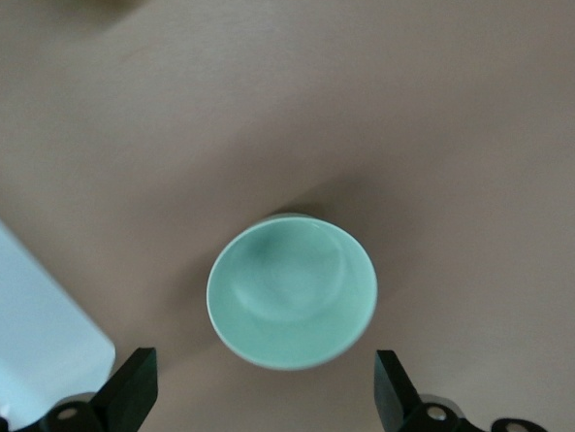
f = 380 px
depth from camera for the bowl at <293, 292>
308 millimetres
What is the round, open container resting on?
The container is resting on a plain beige-brown surface.
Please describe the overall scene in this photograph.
A mint-green bowl, seen from above, sits on a plain beige-brown surface and casts soft shadows around it. A smooth, pale object with a rounded corner is partly visible at the left edge. Two black gripper fingers extend into view from the bottom corners.
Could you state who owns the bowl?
The photograph does not show its owner.
